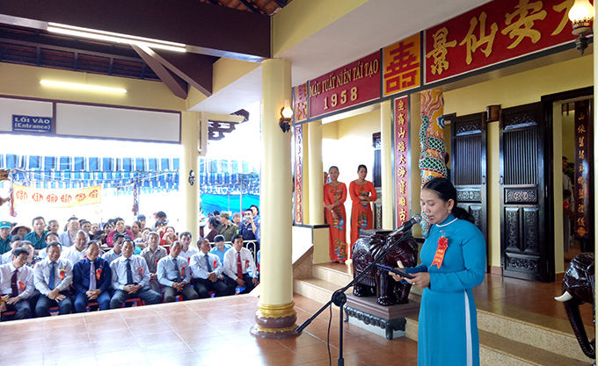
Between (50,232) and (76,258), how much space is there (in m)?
1.10

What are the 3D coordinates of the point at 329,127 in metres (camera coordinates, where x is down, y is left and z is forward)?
(-1.10, -0.60, 9.27)

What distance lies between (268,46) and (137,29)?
1291mm

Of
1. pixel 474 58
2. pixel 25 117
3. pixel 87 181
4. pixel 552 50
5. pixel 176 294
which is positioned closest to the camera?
pixel 552 50

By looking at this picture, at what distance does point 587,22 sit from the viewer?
2688 mm

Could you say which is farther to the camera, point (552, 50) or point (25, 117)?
point (25, 117)

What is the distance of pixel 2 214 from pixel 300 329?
10436 mm

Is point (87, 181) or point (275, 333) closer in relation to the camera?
point (275, 333)

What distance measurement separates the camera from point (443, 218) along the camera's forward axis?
225 cm

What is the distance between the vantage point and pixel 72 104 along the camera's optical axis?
7.95 m

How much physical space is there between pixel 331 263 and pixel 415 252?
237 centimetres

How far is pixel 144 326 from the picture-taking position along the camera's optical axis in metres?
4.70

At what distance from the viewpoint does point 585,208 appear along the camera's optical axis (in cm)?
590

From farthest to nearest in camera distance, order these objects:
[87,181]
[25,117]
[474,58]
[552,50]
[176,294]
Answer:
[87,181]
[25,117]
[176,294]
[474,58]
[552,50]

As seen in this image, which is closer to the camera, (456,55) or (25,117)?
(456,55)

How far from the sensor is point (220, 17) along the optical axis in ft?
14.6

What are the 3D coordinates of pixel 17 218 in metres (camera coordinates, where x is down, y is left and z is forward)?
(0.80, 6.43, 10.66)

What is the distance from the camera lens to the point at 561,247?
521cm

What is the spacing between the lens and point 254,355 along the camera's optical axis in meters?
3.91

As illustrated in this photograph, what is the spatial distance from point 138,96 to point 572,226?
7895 mm

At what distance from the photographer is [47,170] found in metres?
9.41

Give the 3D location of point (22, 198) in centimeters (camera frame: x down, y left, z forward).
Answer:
(32, 552, 932)

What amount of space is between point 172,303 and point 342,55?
352cm
